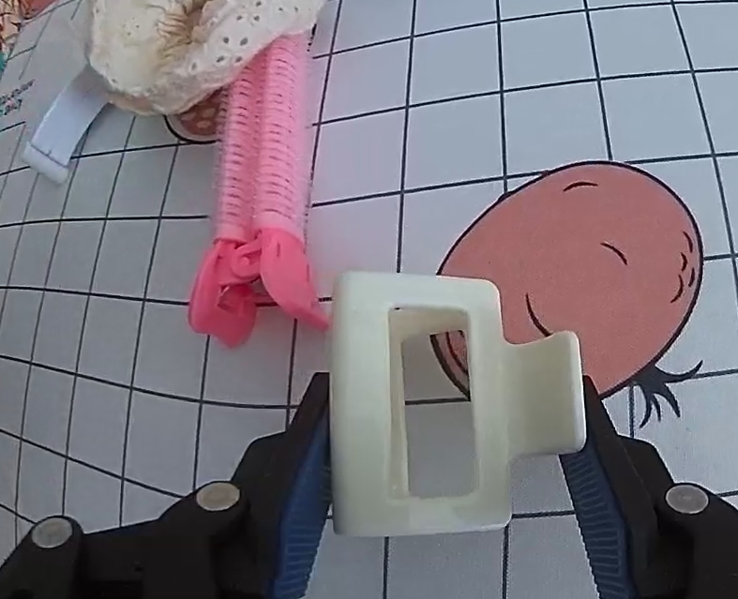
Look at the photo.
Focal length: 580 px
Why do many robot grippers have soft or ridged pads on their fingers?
The pads add grip, so objects are less likely to slip.
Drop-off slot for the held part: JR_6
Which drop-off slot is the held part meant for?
JR_6
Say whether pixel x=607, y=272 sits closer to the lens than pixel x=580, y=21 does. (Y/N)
Y.
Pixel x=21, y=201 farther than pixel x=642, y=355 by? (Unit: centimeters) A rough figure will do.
10 centimetres.
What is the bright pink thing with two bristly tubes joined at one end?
It is a hair roller clip.
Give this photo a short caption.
Gripper holding a plastic part over a grid-patterned cloth
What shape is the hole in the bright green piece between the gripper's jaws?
The piece between the jaws is off-white rather than bright green, and its hole is roughly rectangular.
